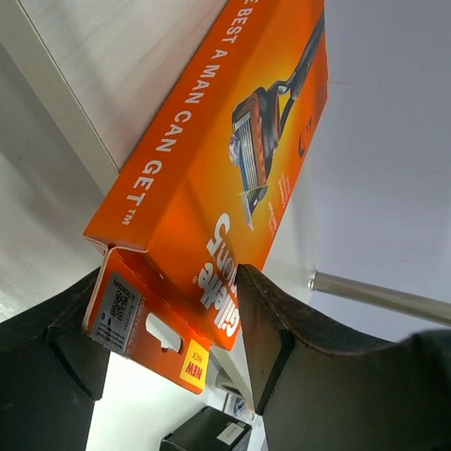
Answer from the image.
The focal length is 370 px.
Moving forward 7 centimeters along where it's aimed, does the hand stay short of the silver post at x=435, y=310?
Yes
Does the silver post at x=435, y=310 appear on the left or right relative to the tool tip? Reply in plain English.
Compared with the jaws, the silver post at x=435, y=310 is off to the right.
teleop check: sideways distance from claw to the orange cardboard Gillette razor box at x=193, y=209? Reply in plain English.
The lateral offset of the orange cardboard Gillette razor box at x=193, y=209 from the gripper fingertips is 0.6 centimeters right.
